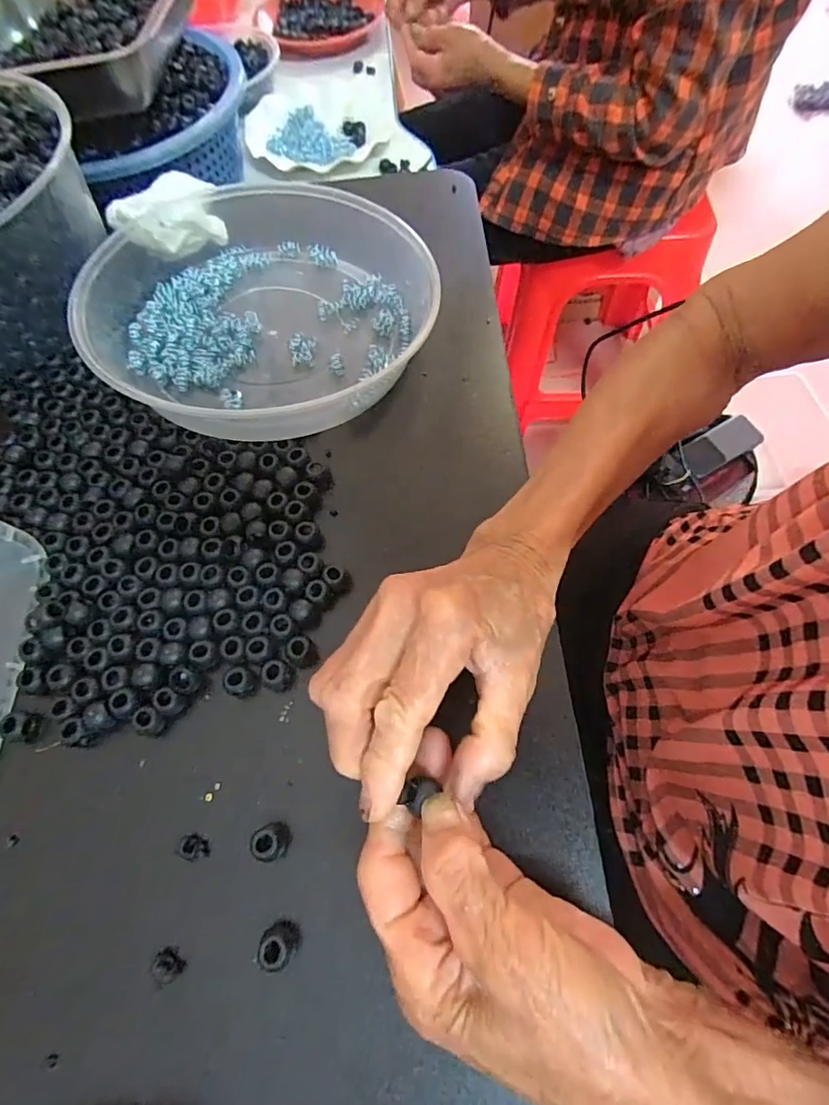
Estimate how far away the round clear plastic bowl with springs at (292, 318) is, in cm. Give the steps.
Edges: (67, 306), (440, 306)
Real span ≈ 25.3 cm
Span in pixels = 440 - 67 = 373 px
Focal length ≈ 510 px
Depth = focal length * real span / span in pixels = 510 * 25.3 / 373 = 34.6 cm
